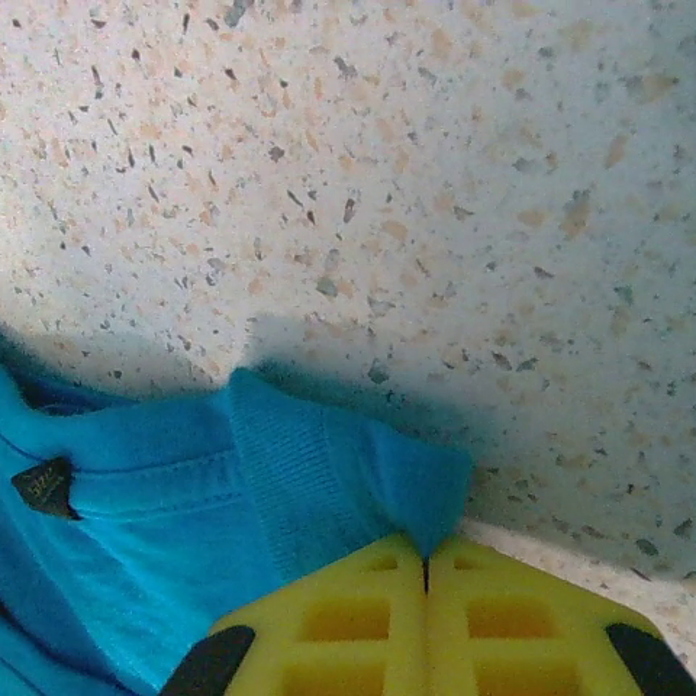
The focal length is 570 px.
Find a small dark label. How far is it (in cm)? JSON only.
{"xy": [44, 487], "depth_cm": 12.1}
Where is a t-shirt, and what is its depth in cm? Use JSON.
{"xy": [171, 493], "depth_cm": 11.4}
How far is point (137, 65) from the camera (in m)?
0.097
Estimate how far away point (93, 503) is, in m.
0.120
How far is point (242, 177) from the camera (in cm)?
9.6
